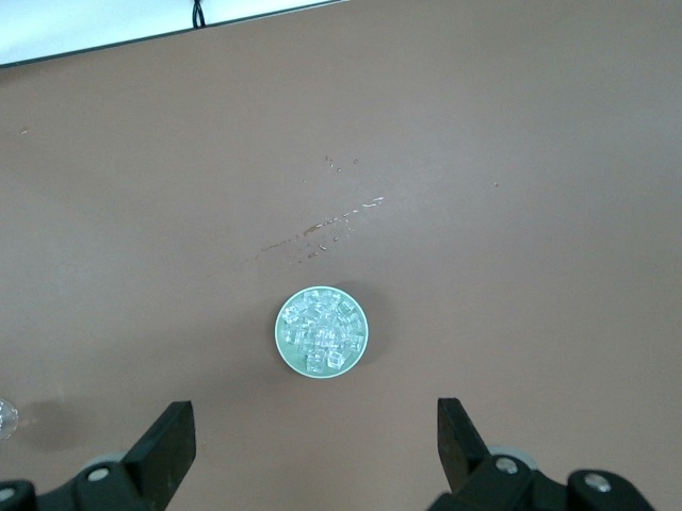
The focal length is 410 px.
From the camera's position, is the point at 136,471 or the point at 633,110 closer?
the point at 136,471

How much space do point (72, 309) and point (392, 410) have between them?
529mm

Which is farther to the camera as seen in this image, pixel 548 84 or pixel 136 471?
pixel 548 84

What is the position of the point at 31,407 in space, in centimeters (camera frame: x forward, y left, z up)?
(64.8, 49.5, -23.8)

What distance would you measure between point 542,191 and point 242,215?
47.0 cm

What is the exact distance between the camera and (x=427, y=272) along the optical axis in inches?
25.37

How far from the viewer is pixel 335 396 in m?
0.650

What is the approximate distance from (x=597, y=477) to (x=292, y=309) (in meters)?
0.531

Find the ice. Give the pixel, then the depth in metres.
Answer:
[322, 331], 0.615 metres

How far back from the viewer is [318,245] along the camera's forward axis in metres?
0.642

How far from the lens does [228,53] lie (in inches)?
24.87

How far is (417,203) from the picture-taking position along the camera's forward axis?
2.102ft

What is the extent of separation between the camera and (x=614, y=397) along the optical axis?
0.652m

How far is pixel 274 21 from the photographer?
63.0cm

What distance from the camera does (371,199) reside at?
64.0cm

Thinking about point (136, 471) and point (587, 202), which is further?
point (587, 202)

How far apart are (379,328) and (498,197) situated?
0.275 meters

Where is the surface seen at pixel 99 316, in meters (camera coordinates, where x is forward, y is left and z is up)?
(0.644, 0.384, -0.094)
